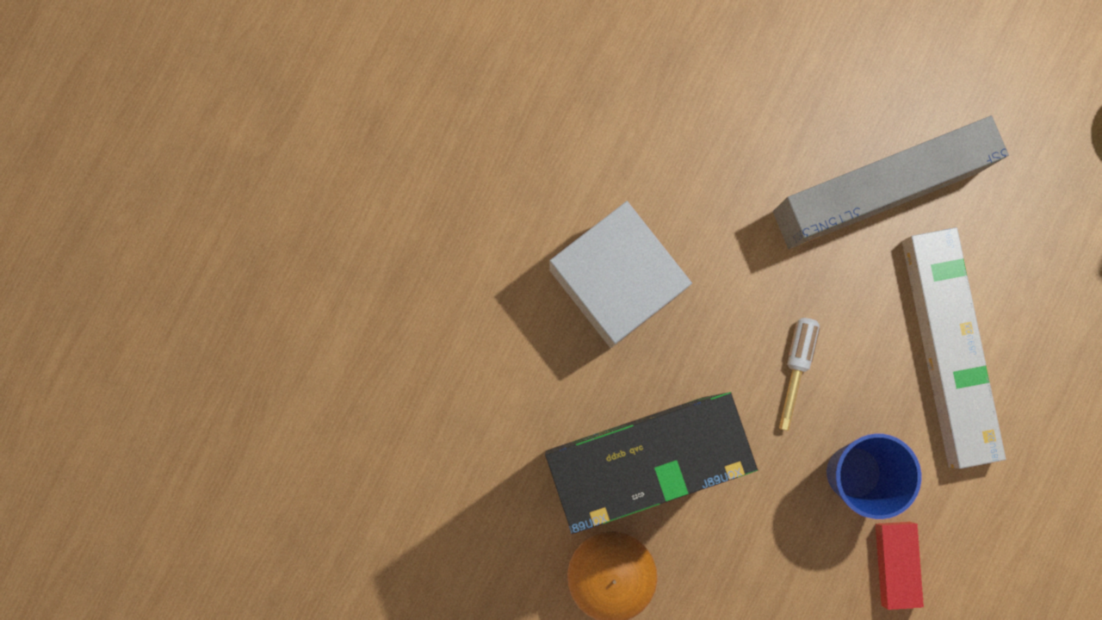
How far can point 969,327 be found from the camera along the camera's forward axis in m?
1.303

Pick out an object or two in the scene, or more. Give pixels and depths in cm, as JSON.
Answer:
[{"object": "block", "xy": [899, 565], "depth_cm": 129.8}]

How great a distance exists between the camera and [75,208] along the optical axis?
1348 mm

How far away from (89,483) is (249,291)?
21.6 cm

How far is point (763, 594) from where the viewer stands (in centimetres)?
132.3

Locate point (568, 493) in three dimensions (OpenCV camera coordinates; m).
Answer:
(0.013, 0.134, 1.116)

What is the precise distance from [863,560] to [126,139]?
744 mm

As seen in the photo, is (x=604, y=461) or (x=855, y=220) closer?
(x=604, y=461)

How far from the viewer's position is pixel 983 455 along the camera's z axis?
129.5 centimetres

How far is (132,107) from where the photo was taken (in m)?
1.355

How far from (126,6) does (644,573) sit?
67.4 centimetres

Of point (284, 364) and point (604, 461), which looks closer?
point (604, 461)

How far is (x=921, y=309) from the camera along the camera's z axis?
132.2cm

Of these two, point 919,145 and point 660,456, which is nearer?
point 660,456

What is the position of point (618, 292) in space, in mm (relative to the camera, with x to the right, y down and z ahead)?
(56, -15, 1259)

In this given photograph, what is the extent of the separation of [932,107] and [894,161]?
120 mm

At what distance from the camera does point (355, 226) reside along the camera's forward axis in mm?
1347

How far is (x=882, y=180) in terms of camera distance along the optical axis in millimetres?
1264
